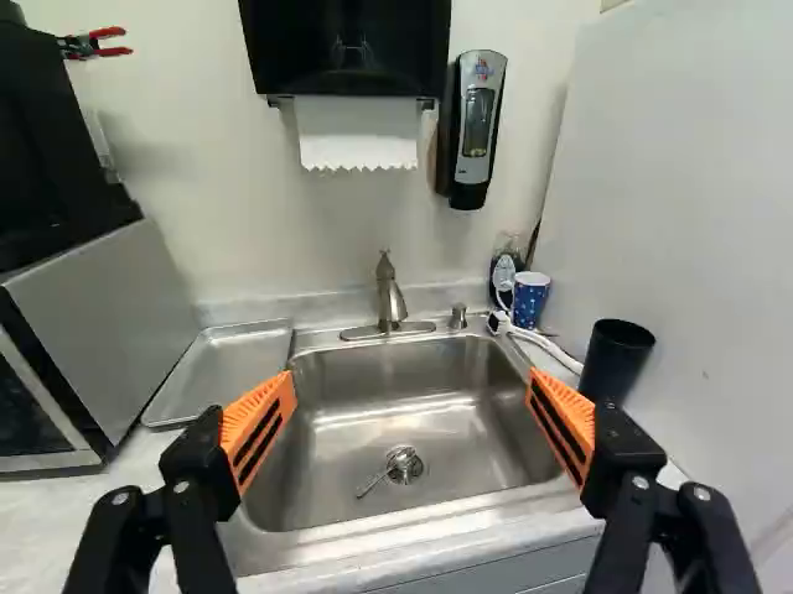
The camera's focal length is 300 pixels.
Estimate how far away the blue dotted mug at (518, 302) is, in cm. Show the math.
True size ~ 14.1 cm
Edge pixels: (512, 322), (529, 271)
Size in pixels = sqrt((529 - 512)**2 + (322 - 271)**2) = 54 px
Distance = focal length * true size / size in pixels = 300 * 14.1 / 54 = 78.3 cm
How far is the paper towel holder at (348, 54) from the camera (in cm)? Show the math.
True size ~ 28.8 cm
Edge pixels: (248, 54), (446, 54)
Size in pixels = 446 - 248 = 198 px
Distance = focal length * true size / size in pixels = 300 * 28.8 / 198 = 43.6 cm
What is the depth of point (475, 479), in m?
0.660
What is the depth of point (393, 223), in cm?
77.8
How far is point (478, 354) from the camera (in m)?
0.802
